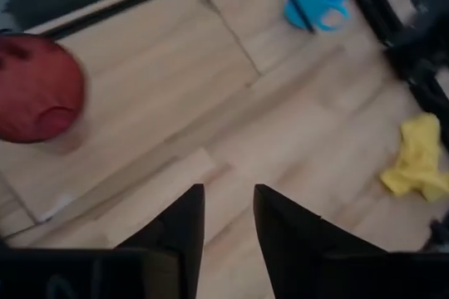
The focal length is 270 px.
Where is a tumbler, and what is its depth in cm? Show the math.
Position in the image: (21, 87)
Edges: (10, 141), (29, 34)
Apparent size = √((29 − 10)² + (141 − 34)²) = 109 px
Physical size ≈ 9.0 cm
Depth = focal length × physical size / apparent size = 270 × 9.0 / 109 = 22.3 cm
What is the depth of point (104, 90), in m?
0.383
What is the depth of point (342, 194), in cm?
55.0
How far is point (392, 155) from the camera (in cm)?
61.5
